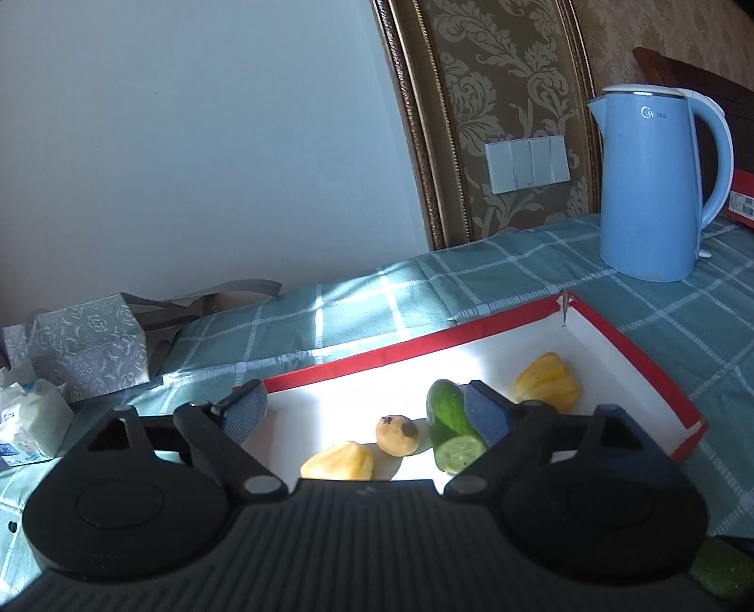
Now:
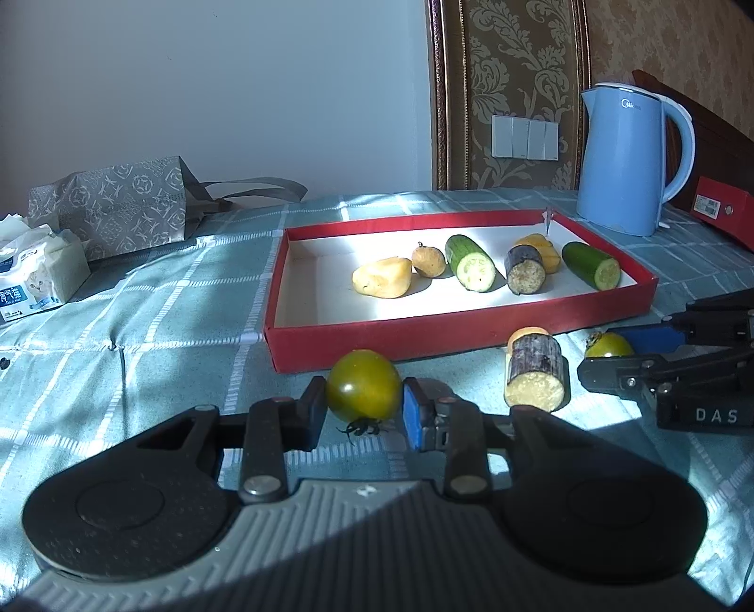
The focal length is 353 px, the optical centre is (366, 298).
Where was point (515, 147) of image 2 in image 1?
[518, 176]
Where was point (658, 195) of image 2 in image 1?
[696, 220]
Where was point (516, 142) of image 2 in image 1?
[518, 170]
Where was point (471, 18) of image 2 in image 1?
[436, 30]
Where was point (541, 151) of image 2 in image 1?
[549, 174]
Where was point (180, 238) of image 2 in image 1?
[146, 379]
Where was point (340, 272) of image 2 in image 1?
[296, 446]
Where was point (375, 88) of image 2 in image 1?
[342, 138]
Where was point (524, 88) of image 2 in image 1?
[517, 101]
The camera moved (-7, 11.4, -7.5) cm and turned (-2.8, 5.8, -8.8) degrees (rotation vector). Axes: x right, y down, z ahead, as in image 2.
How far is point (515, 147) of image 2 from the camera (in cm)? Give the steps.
In image 1: (518, 176)
Lens distortion: too large to triangulate
Depth ≈ 64.2 cm
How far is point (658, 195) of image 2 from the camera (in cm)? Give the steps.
In image 1: (696, 220)
Lens distortion: too large to triangulate
Depth ≈ 39.3 cm
